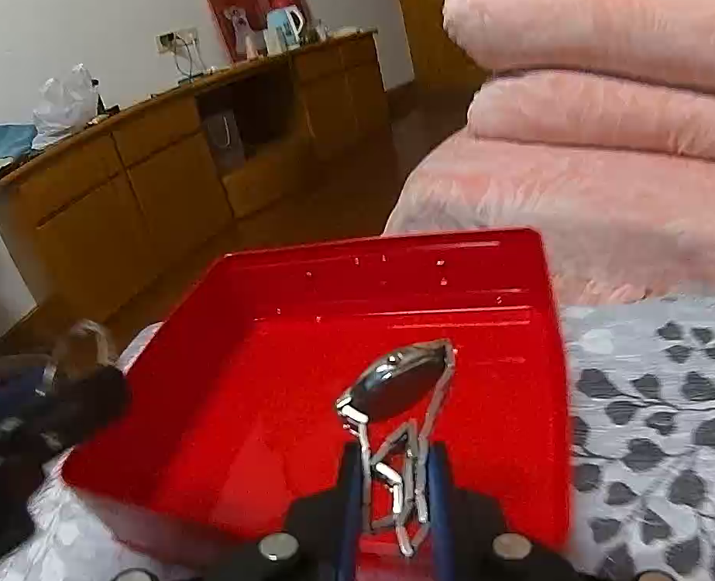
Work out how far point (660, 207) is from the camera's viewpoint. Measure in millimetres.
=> around 553 mm
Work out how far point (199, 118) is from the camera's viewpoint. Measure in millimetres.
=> around 1681 mm
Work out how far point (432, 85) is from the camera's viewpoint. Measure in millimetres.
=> around 3709 mm
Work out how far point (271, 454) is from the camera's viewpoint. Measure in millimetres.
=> around 278 mm
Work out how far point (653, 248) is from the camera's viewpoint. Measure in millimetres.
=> around 539 mm
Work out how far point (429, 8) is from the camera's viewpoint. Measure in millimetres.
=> around 3314 mm
